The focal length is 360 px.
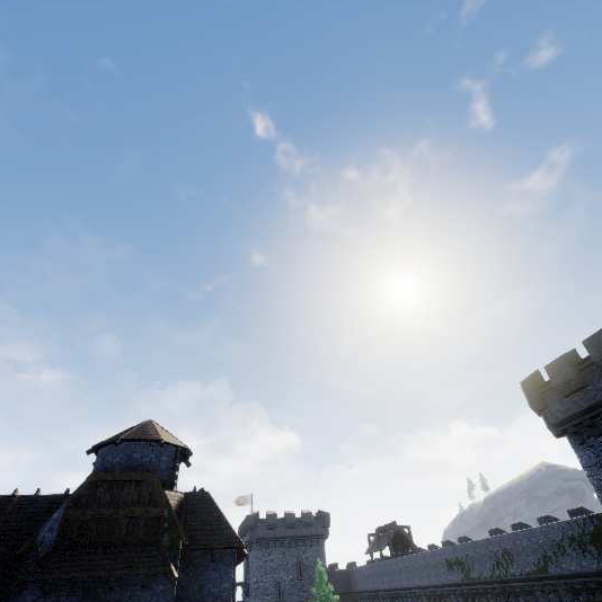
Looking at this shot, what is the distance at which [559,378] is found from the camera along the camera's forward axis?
742 inches

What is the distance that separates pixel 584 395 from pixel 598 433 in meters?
1.85

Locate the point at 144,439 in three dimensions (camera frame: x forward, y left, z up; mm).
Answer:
(22307, 9698, -8653)

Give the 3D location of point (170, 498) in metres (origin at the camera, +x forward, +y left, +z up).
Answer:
(21.05, 7.67, -11.73)

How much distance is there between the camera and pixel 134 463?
70.6 feet

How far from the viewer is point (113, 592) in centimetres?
1535

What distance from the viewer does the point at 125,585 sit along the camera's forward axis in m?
15.6

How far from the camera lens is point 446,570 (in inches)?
1198

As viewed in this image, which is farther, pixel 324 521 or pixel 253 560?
pixel 324 521

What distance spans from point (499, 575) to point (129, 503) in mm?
25816

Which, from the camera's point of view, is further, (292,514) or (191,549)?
(292,514)

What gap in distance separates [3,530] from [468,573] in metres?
31.7

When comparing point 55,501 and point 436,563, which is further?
point 436,563

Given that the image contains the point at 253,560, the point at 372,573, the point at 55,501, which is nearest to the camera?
the point at 55,501

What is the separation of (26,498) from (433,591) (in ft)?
110

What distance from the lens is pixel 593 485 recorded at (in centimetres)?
1754

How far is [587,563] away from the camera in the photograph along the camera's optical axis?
1967 centimetres

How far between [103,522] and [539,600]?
26883mm

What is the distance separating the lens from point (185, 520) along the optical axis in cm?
2047

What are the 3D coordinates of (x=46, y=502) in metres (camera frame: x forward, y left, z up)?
(20.17, 14.31, -11.39)

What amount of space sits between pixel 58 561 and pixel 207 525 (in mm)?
7386

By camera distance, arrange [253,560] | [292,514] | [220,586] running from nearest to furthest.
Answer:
1. [220,586]
2. [253,560]
3. [292,514]

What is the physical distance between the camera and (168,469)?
2248 cm
